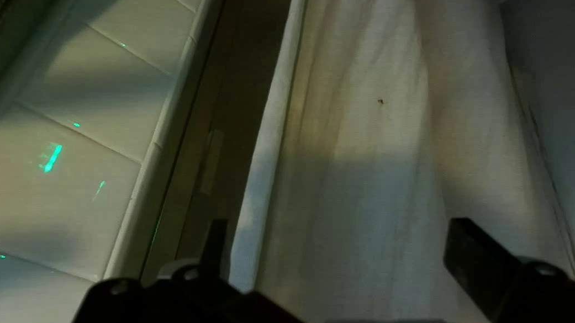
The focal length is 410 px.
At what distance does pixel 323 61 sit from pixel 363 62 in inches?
3.01

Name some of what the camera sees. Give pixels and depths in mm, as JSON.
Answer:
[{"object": "dark strip", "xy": [245, 88], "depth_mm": 619}, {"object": "curtain", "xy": [367, 187], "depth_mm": 390}]

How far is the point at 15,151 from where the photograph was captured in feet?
0.937

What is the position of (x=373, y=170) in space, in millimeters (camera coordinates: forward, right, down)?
(406, 85, 9)

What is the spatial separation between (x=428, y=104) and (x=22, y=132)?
41.7cm

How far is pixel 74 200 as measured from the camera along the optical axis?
30.0 cm

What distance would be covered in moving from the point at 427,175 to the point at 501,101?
1.149 feet

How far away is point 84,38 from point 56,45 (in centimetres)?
2.8

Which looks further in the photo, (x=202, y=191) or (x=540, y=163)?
(x=540, y=163)

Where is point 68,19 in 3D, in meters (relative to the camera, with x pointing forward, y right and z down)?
(0.362, -0.199, -0.129)

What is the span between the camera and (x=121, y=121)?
0.356 metres

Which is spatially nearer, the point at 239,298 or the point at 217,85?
the point at 239,298

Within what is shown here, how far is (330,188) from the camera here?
37.1 cm

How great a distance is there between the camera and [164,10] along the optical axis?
45.5 cm

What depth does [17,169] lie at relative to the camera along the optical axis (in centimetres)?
28.1

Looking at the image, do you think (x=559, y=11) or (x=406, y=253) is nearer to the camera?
(x=406, y=253)

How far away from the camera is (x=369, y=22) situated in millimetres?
543

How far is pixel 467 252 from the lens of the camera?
14.8 cm
